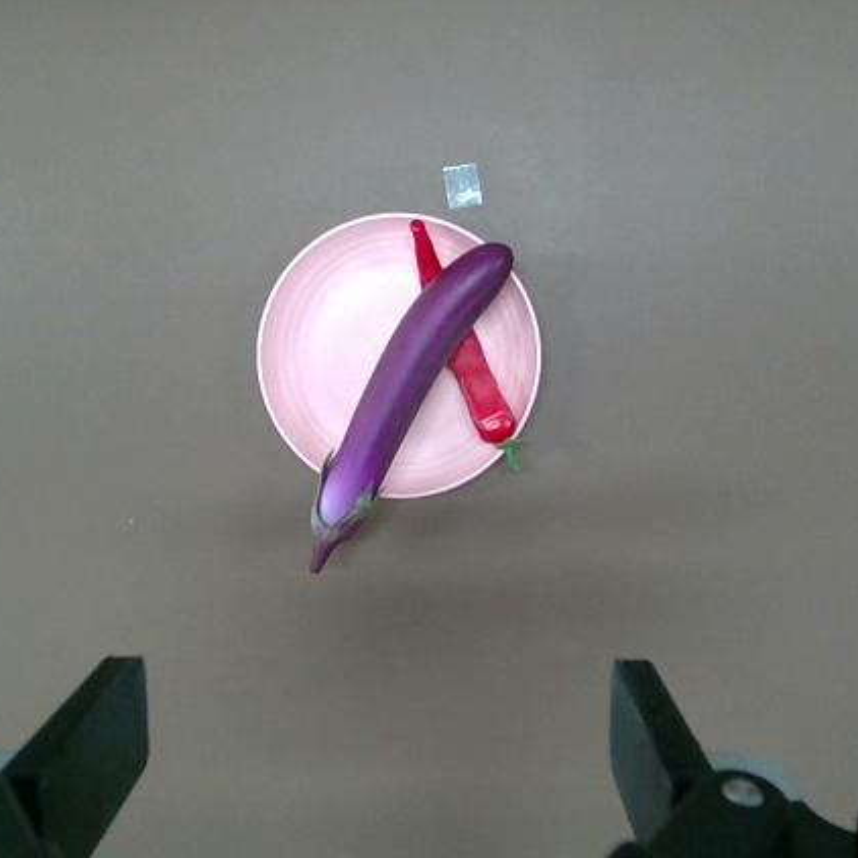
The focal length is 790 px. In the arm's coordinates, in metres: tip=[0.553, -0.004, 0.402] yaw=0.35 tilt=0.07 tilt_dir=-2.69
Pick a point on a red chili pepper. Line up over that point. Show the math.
Red chili pepper: at (491, 411)
Spot straight below the gripper: (456, 413)
Offset right in the picture ≈ 0.024 m
Offset up in the picture ≈ 0.005 m
Picture right, in the arm's axes = (cos(yaw), sin(yaw)) = (cos(0.35), sin(0.35)) = (0.939, 0.343)
Picture up, in the arm's axes = (-sin(yaw), cos(yaw)) = (-0.343, 0.939)
Move = offset right × picture right + offset up × picture up = 0.024 × (0.939, 0.343) + 0.005 × (-0.343, 0.939) = (0.021, 0.013) m
Goal = tip + move = (0.553, -0.004) + (0.021, 0.013) = (0.574, 0.009) m
Distance to move = √(0.021² + 0.013²) = 0.025 m
Lined up before moving (within 0.02 m)? 0.025 ≥ 0.02, so no
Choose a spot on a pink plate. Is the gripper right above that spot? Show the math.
Pink plate: at (340, 297)
Spot straight below the gripper: (456, 413)
Offset right in the picture ≈ -0.082 m
Offset up in the picture ≈ 0.083 m
Picture right, in the arm's axes = (cos(yaw), sin(yaw)) = (cos(0.35), sin(0.35)) = (0.939, 0.343)
Picture up, in the arm's axes = (-sin(yaw), cos(yaw)) = (-0.343, 0.939)
Move = offset right × picture right + offset up × picture up = -0.082 × (0.939, 0.343) + 0.083 × (-0.343, 0.939) = (-0.105, 0.050) m
Goal = tip + move = (0.553, -0.004) + (-0.105, 0.050) = (0.448, 0.046) m
Distance to move = √((-0.105)² + 0.050²) = 0.116 m
Lined up (within 0.02 m)? 0.116 ≥ 0.02, so no
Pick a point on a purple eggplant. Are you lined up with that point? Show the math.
Purple eggplant: at (454, 299)
Spot straight below the gripper: (456, 413)
Offset right in the picture ≈ 0.001 m
Offset up in the picture ≈ 0.081 m
Picture right, in the arm's axes = (cos(yaw), sin(yaw)) = (cos(0.35), sin(0.35)) = (0.939, 0.343)
Picture up, in the arm's axes = (-sin(yaw), cos(yaw)) = (-0.343, 0.939)
Move = offset right × picture right + offset up × picture up = 0.001 × (0.939, 0.343) + 0.081 × (-0.343, 0.939) = (-0.027, 0.076) m
Goal = tip + move = (0.553, -0.004) + (-0.027, 0.076) = (0.526, 0.072) m
Distance to move = √((-0.027)² + 0.076²) = 0.081 m
Lined up (within 0.02 m)? 0.081 ≥ 0.02, so no
